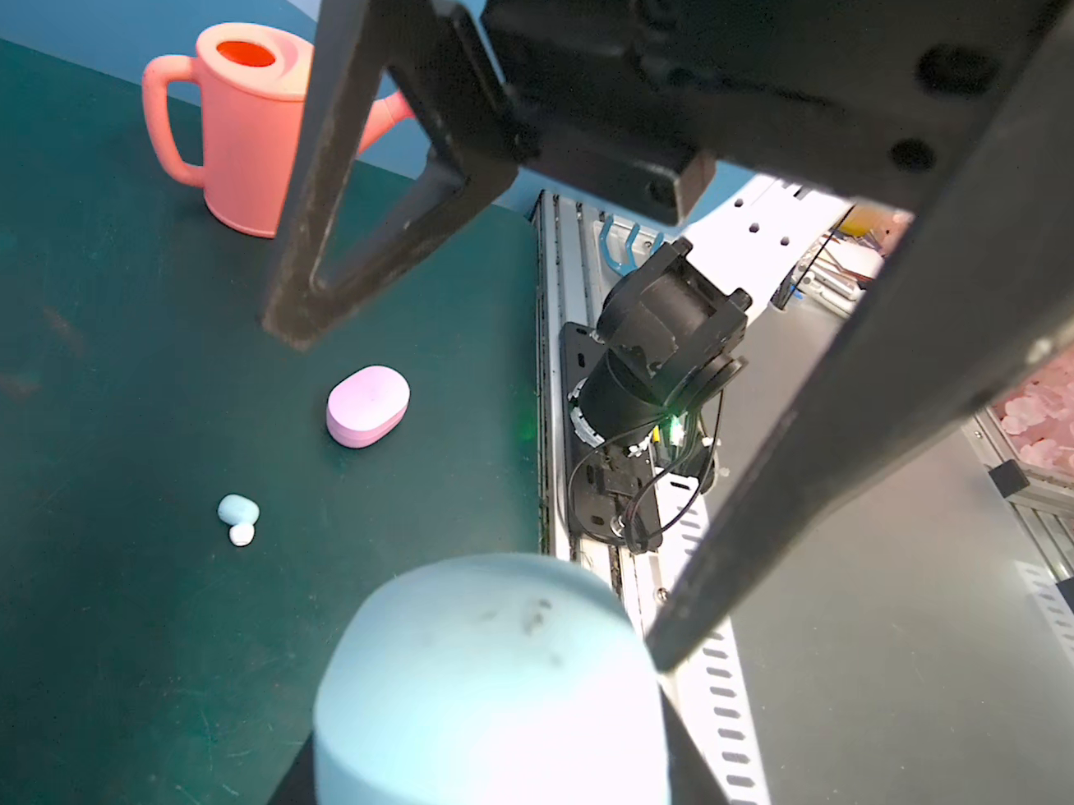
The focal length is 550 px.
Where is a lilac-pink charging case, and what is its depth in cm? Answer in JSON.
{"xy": [367, 402], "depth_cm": 35.6}
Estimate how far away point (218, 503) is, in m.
0.31
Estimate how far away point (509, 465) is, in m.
0.40
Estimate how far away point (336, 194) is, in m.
0.11
